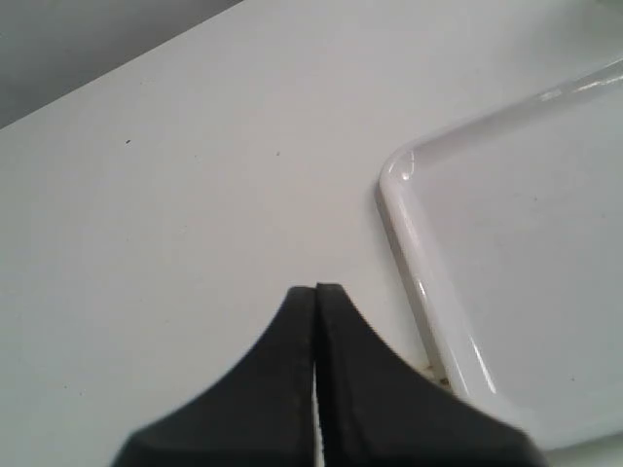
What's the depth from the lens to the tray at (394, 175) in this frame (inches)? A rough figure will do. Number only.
14
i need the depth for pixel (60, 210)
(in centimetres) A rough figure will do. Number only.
55
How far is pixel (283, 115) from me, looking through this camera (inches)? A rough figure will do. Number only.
19
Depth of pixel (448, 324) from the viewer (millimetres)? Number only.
268
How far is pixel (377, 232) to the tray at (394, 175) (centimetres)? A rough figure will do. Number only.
5
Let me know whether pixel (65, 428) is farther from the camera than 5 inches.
Yes
